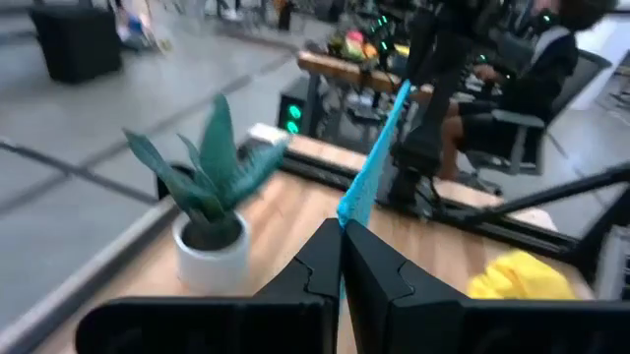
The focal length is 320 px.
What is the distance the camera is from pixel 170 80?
3.13 m

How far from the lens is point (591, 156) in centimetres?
302.3

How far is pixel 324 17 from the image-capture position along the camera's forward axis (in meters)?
4.89

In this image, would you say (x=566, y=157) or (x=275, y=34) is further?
(x=275, y=34)

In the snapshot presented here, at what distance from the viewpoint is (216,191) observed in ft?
1.36

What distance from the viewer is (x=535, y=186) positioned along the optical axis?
7.943 feet

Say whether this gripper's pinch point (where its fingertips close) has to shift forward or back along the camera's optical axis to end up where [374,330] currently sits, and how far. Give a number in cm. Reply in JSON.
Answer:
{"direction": "back", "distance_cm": 4.1}

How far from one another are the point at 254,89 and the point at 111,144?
1535 mm

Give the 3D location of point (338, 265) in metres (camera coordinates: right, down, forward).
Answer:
(0.005, 0.019, 0.071)

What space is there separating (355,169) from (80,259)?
134.9 cm

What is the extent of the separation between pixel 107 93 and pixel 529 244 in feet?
10.18

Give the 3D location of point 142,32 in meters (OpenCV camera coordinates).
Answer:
(-2.042, -1.715, 3.689)

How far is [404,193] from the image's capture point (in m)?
0.66

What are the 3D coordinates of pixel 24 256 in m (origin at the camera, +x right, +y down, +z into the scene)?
(-1.246, 0.326, 1.342)

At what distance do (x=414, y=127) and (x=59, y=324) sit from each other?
1.984 feet

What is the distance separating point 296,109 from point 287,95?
0.11 meters

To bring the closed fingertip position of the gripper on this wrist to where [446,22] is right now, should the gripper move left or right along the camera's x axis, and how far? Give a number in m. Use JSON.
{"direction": "right", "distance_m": 0.146}

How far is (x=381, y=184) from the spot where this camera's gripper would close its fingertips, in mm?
602

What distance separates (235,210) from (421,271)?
1.166 feet

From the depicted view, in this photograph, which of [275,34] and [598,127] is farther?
[275,34]

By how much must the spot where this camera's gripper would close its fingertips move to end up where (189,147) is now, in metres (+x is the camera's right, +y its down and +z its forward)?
(-0.169, -0.060, 0.286)

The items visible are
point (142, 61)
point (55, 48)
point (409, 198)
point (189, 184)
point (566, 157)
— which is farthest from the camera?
point (142, 61)

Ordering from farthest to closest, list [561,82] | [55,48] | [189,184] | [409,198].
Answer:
[55,48] > [561,82] > [409,198] > [189,184]

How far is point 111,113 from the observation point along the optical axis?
2.42 m

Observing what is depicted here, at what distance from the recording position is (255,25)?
5049 millimetres

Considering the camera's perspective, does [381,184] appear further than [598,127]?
No

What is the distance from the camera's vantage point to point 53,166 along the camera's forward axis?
182.7 centimetres
